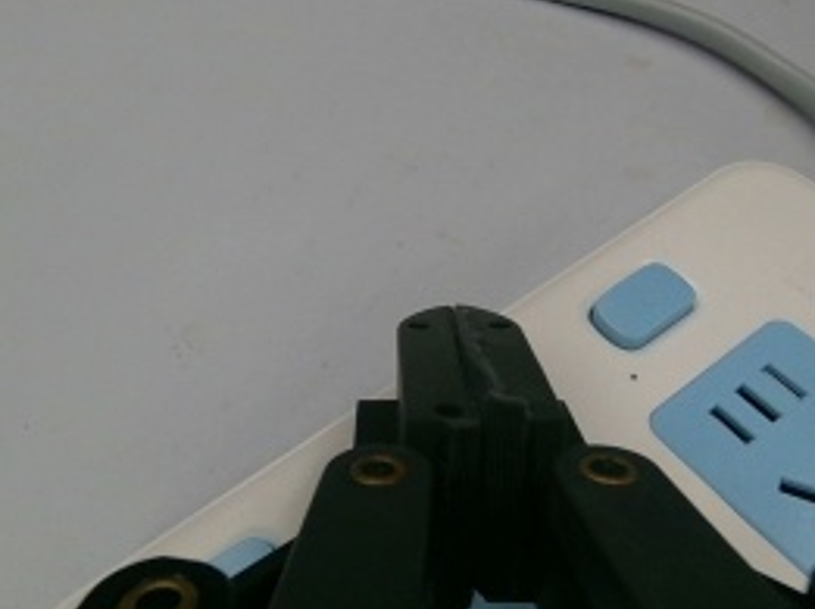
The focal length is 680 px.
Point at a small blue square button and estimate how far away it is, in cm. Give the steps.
Pixel: (647, 301)
Endpoints: (623, 279), (661, 332)
Span in the image = sqrt((661 - 623)**2 + (332 - 279)**2) = 65 px
Actual span ~ 1.2 cm
Distance = focal length * actual span / span in the image = 680 * 1.2 / 65 = 12.6 cm
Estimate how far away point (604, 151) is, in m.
0.180
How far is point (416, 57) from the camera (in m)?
0.208
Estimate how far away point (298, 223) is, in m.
0.173
